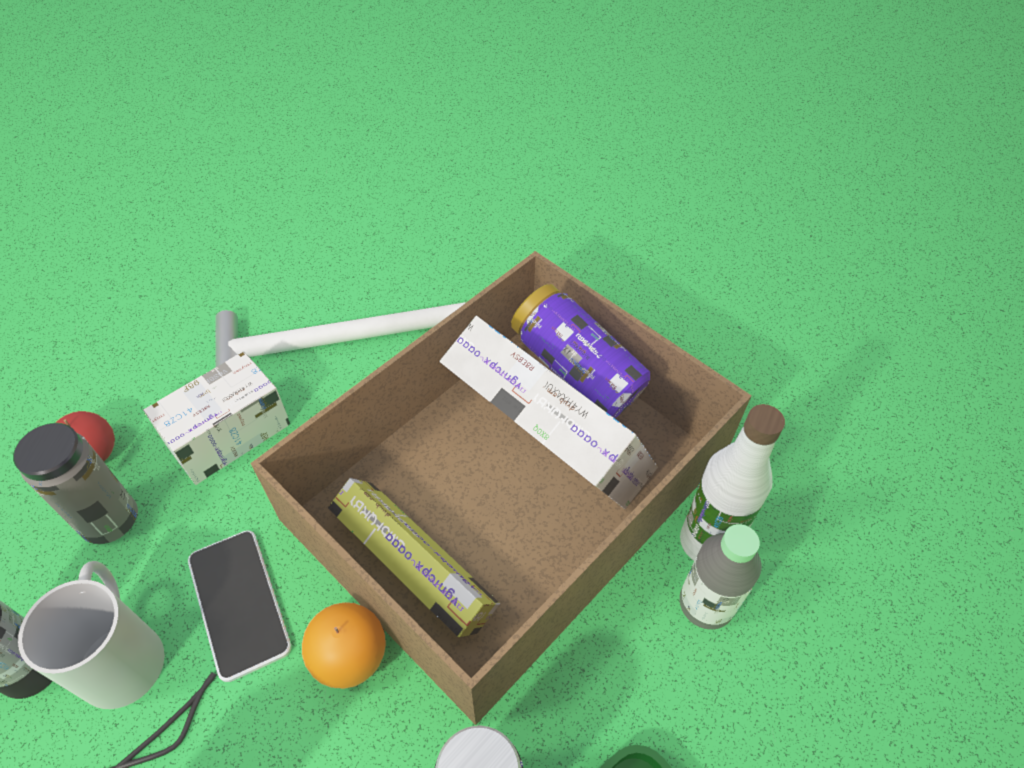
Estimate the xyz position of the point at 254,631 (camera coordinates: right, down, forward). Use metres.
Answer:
(-0.251, 0.241, 0.766)

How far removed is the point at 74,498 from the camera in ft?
2.456

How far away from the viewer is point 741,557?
2.204 ft

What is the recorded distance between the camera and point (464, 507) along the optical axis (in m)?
0.853

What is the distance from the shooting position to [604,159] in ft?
3.974

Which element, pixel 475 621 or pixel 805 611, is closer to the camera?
pixel 475 621

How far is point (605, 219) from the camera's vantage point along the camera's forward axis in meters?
1.131

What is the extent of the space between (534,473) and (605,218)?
1.432ft

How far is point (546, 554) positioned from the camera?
82.2 centimetres

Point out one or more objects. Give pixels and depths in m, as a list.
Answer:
- box (414, 557): 0.763 m
- bottle (734, 481): 0.697 m

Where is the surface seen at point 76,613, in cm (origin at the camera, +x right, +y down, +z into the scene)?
(-39.8, 21.0, 71.9)

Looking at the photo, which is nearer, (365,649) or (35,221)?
(365,649)

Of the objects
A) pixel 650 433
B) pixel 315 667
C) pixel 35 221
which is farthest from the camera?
pixel 35 221

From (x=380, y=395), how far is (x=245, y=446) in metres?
0.176

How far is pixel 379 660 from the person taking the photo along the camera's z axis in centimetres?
72.2

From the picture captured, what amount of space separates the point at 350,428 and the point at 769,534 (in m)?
0.461

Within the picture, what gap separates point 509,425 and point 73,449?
445 millimetres

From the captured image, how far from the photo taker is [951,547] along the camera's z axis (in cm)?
83.2
